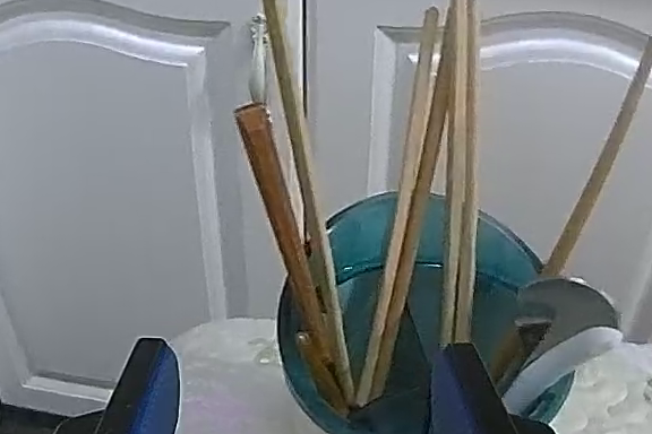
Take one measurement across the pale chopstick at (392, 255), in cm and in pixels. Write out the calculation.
Physical size ~ 17.6 cm
Edge pixels: (366, 401), (436, 9)
Size in the image = sqrt((436 - 366)**2 + (401 - 9)**2) = 398 px
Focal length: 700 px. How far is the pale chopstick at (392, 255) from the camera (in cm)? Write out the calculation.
Depth = focal length * physical size / size in the image = 700 * 17.6 / 398 = 31.0 cm
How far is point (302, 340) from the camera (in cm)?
26.9
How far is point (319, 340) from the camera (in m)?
0.27
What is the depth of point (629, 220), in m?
0.63
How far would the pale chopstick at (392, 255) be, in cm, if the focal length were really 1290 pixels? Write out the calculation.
Depth = focal length * physical size / size in the image = 1290 * 17.6 / 398 = 57.0 cm
